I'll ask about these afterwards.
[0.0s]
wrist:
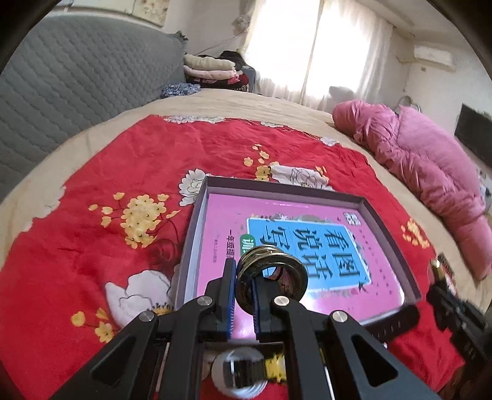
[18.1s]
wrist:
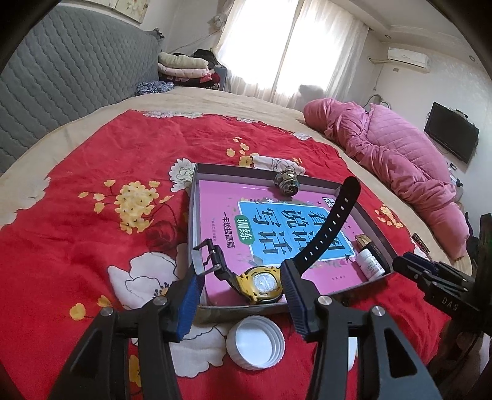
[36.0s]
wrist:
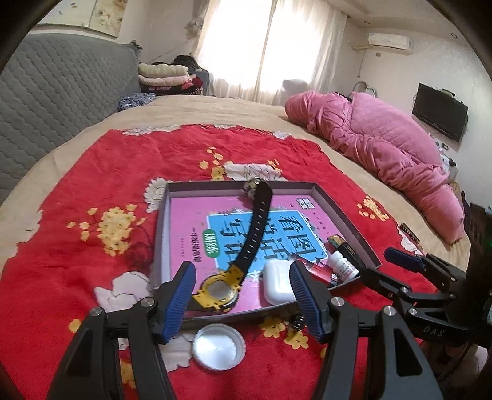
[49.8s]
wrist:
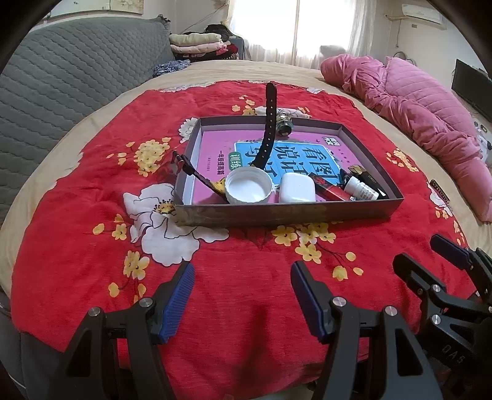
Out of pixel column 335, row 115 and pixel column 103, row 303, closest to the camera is pixel column 103, row 303.
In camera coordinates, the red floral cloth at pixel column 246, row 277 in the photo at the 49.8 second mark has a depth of 17 centimetres.
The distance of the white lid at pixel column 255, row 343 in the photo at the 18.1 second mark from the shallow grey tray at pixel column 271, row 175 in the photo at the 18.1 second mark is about 27 centimetres.
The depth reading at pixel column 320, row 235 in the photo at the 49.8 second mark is 21 centimetres.
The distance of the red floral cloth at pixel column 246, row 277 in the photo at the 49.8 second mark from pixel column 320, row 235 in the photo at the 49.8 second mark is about 10 centimetres.
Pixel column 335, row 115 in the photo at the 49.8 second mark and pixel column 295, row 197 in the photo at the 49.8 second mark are 43 centimetres apart.
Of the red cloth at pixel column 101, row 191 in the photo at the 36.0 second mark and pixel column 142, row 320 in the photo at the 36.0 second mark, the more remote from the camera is the red cloth at pixel column 101, row 191 in the photo at the 36.0 second mark.
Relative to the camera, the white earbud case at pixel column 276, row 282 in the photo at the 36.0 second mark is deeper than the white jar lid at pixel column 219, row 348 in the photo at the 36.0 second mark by 5 centimetres.
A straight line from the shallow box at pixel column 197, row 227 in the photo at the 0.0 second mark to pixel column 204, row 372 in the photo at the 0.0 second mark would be 16 centimetres long.
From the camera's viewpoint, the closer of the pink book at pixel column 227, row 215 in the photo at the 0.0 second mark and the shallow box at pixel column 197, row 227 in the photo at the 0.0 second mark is the shallow box.
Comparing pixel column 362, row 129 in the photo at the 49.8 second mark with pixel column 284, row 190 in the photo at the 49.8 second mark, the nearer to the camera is pixel column 284, row 190 in the photo at the 49.8 second mark.
